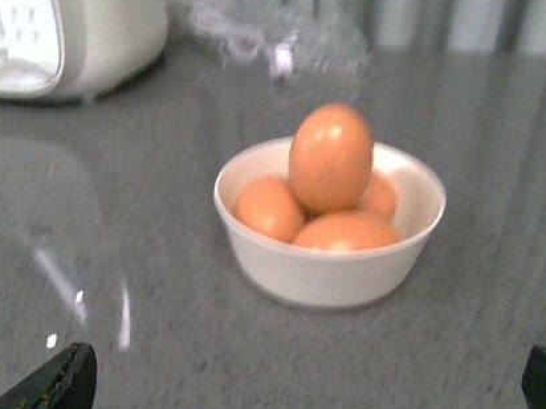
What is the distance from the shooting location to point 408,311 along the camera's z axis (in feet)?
0.873

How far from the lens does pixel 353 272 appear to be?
240 mm

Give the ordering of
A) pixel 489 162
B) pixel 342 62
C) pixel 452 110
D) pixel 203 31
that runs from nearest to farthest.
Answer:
pixel 489 162, pixel 452 110, pixel 342 62, pixel 203 31

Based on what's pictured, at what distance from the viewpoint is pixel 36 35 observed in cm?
43.4

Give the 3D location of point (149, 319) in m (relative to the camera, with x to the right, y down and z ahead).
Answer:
(-0.062, 0.058, 0.259)

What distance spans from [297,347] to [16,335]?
136 mm

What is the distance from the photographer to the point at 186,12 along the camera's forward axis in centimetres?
65.8

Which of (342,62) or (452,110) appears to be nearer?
(452,110)

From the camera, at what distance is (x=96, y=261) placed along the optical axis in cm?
29.8

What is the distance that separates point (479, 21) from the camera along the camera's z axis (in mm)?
643

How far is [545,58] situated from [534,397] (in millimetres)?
630

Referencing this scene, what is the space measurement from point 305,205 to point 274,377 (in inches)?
3.65

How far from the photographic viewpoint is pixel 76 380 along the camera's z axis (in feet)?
0.285

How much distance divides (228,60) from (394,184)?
35.4 cm

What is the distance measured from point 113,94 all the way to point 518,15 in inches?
19.11

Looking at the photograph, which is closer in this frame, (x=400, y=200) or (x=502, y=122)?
(x=400, y=200)

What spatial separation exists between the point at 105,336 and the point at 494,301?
199 mm

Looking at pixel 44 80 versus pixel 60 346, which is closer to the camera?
pixel 60 346

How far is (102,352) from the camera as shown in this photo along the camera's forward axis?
0.240 meters

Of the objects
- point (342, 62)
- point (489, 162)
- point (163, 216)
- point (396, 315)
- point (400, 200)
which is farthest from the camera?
point (342, 62)

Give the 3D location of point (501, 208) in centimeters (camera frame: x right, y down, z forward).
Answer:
(15.0, 0.3, 35.1)

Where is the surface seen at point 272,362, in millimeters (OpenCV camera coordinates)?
(0, 72, 237)

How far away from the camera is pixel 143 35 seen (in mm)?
514
